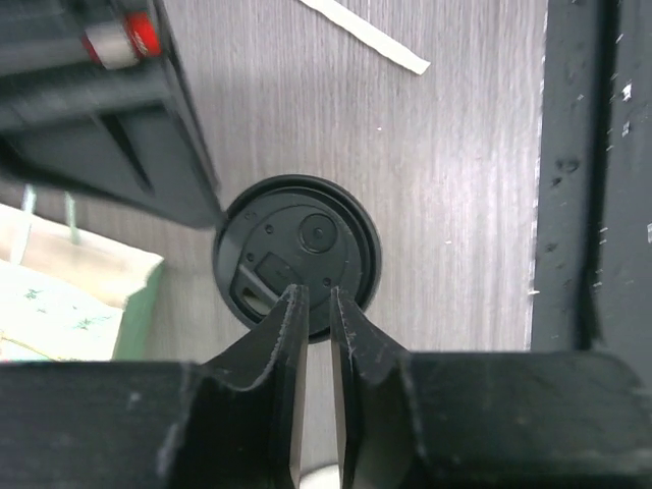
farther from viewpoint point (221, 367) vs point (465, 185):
point (465, 185)
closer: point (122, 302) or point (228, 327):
point (122, 302)
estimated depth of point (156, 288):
31.0 centimeters
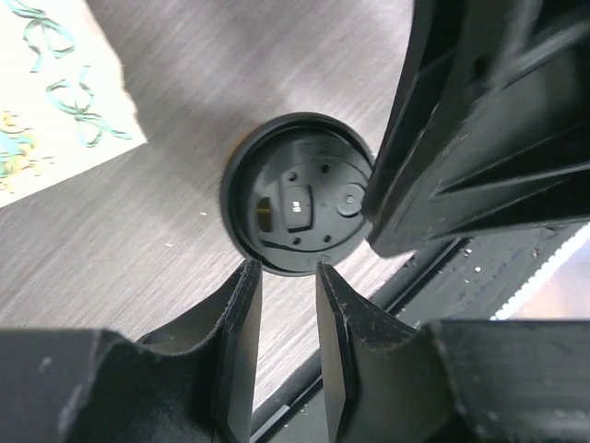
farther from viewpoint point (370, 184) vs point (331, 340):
point (370, 184)
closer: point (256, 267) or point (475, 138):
point (475, 138)
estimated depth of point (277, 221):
18.0 centimeters
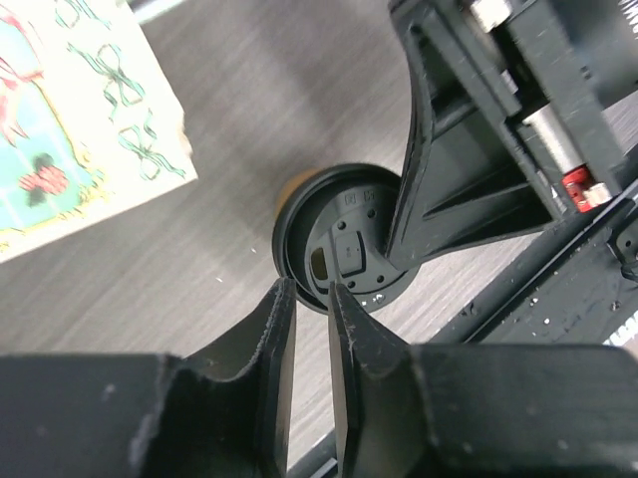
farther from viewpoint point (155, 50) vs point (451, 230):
point (155, 50)
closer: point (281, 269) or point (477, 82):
point (477, 82)
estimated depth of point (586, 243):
36.7 centimeters
